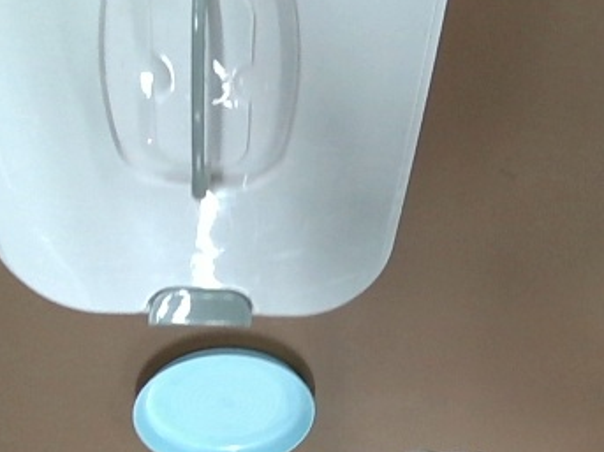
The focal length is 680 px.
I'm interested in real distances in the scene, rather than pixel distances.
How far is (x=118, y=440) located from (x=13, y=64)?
1.701ft

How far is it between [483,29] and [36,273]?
13.95 inches

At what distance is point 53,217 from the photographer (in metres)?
0.404

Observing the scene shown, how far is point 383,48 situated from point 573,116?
27.5cm

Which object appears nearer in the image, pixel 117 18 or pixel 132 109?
pixel 117 18

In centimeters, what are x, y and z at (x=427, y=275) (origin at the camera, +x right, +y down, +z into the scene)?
(12.1, 4.8, 64.9)

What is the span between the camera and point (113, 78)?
0.359m

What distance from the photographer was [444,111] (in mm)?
548

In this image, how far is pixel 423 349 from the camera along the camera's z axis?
2.326 ft

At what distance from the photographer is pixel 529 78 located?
1.763 feet

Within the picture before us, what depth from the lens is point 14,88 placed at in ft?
1.180

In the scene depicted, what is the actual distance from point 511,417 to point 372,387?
192mm

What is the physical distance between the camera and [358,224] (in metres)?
0.421

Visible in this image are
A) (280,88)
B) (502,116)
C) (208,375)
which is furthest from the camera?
(208,375)

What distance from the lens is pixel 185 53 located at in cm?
35.3

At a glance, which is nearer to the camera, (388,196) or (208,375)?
(388,196)

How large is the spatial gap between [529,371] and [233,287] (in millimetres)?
447

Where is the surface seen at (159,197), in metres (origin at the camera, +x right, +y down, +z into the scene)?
(-0.079, -0.015, 0.400)

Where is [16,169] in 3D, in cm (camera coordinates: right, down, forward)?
(-15.1, -2.9, 38.6)

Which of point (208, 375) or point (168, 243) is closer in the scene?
point (168, 243)

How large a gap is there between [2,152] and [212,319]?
156 millimetres

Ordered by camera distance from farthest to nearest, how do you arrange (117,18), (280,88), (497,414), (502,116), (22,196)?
(497,414) → (502,116) → (22,196) → (280,88) → (117,18)

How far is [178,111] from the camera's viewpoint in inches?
14.63
